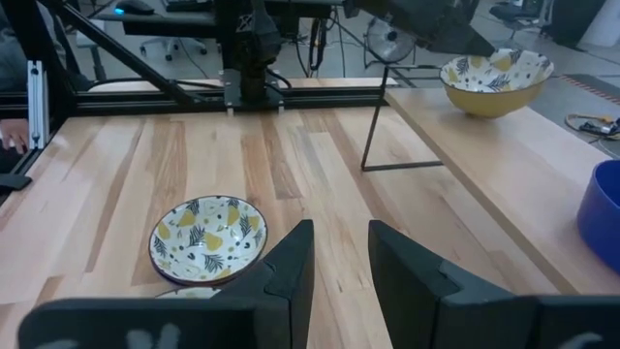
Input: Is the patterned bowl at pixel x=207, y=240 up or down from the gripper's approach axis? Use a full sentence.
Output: In the gripper's own frame, the vertical direction toward the patterned bowl at pixel x=207, y=240 is down.
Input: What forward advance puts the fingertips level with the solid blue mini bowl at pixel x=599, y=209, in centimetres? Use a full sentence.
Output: Only counting the approach direction, the solid blue mini bowl at pixel x=599, y=209 is forward of the fingertip plane by 10.7 cm.
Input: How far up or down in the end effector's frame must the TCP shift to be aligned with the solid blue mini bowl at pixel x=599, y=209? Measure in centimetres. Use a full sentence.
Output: For the arm to point straight at the solid blue mini bowl at pixel x=599, y=209, its up/down shift in the tool frame is 4.6 cm down.
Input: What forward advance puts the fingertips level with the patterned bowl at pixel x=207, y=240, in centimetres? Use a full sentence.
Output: Only counting the approach direction, the patterned bowl at pixel x=207, y=240 is forward of the fingertip plane by 23.3 cm.
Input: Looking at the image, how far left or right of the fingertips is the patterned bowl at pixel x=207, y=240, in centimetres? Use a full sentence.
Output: Compared with the fingertips, the patterned bowl at pixel x=207, y=240 sits off to the side by 13.6 cm to the left.
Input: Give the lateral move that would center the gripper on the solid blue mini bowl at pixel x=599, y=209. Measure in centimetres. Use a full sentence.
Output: Measured left/right from the fingertips, the solid blue mini bowl at pixel x=599, y=209 sits 19.8 cm to the right.
